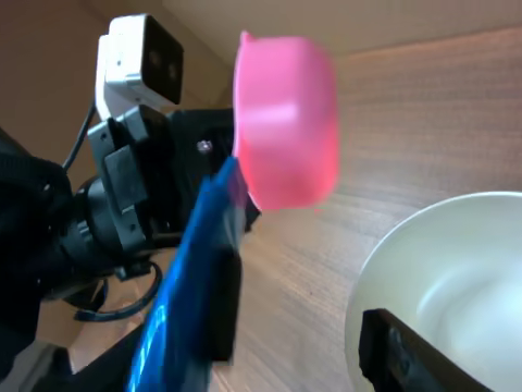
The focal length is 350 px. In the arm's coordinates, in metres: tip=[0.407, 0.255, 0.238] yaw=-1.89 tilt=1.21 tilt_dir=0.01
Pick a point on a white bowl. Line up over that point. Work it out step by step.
White bowl: at (497, 273)
Going straight down, the gripper lands: below the picture
Gap right in the picture ≈ 0.032 m
Gap up in the picture ≈ 0.079 m
Picture right, in the arm's axes = (cos(yaw), sin(yaw)) = (cos(-1.89), sin(-1.89)) = (-0.314, -0.949)
Picture up, in the arm's axes = (-sin(yaw), cos(yaw)) = (0.949, -0.314)
Move = gap right × picture right + gap up × picture up = 0.032 × (-0.314, -0.949) + 0.079 × (0.949, -0.314) = (0.065, -0.055) m
Goal = tip + move = (0.407, 0.255) + (0.065, -0.055) = (0.472, 0.200) m
Distance to move = √(0.065² + (-0.055)²) = 0.085 m
Already lined up (within 0.02 m)? 0.085 ≥ 0.02, so no
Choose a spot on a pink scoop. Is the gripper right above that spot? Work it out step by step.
Pink scoop: at (285, 121)
Going straight down, the gripper lands: below the picture
Gap right in the picture ≈ 0.013 m
Gap up in the picture ≈ 0.064 m
Picture right, in the arm's axes = (cos(yaw), sin(yaw)) = (cos(-1.89), sin(-1.89)) = (-0.314, -0.949)
Picture up, in the arm's axes = (-sin(yaw), cos(yaw)) = (0.949, -0.314)
Move = gap right × picture right + gap up × picture up = 0.013 × (-0.314, -0.949) + 0.064 × (0.949, -0.314) = (0.057, -0.032) m
Goal = tip + move = (0.407, 0.255) + (0.057, -0.032) = (0.464, 0.223) m
Distance to move = √(0.057² + (-0.032)²) = 0.065 m
Lined up (within 0.02 m)? 0.065 ≥ 0.02, so no
